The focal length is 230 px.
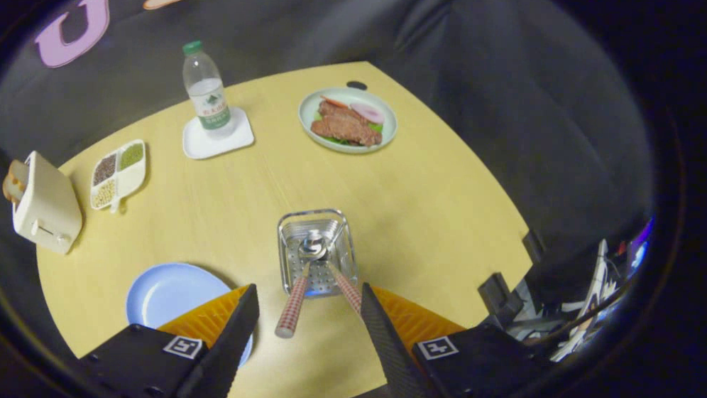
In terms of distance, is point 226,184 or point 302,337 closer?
point 302,337

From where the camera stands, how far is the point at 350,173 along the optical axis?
0.41 m

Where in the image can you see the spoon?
(300, 282)

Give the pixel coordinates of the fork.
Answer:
[342, 286]

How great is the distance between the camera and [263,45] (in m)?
0.47

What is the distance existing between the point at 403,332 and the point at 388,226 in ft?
0.94

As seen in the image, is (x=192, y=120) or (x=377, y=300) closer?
(x=377, y=300)

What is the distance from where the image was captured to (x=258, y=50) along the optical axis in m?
0.47

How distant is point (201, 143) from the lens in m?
0.37

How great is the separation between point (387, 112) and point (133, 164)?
21.78 inches

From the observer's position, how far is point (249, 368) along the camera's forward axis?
0.21 meters

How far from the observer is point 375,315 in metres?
0.11

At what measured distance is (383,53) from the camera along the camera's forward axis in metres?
0.67

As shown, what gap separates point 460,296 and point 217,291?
374 millimetres

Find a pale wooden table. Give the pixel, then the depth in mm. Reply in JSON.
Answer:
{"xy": [427, 218], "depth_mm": 394}

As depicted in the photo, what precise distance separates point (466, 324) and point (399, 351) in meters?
0.34

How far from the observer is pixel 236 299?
0.351ft

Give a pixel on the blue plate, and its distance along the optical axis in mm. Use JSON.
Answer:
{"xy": [172, 293], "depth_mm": 231}

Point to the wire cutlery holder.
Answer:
(316,254)

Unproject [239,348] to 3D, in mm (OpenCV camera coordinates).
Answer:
(-51, 84, 80)

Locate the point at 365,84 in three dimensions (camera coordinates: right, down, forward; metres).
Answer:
(0.046, -0.361, 0.576)

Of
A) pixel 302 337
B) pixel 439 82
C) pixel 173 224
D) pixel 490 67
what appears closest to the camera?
pixel 302 337
